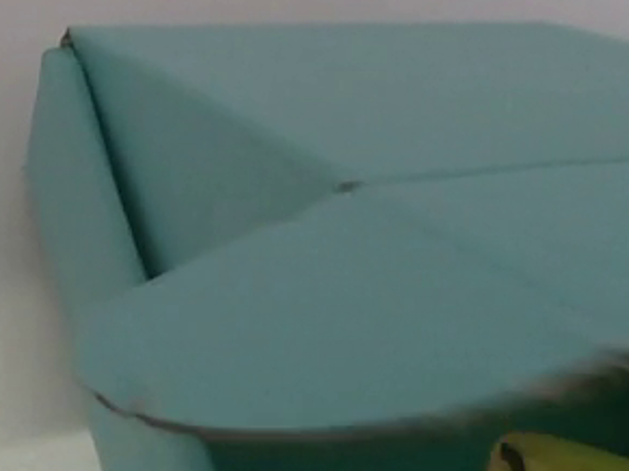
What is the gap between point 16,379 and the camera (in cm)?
18.3

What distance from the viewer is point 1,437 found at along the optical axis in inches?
7.07

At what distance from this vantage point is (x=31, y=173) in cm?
18.6

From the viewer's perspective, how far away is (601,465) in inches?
3.52

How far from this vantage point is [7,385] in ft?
0.595

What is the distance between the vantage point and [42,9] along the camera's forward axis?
0.645 ft

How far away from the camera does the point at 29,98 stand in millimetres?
192
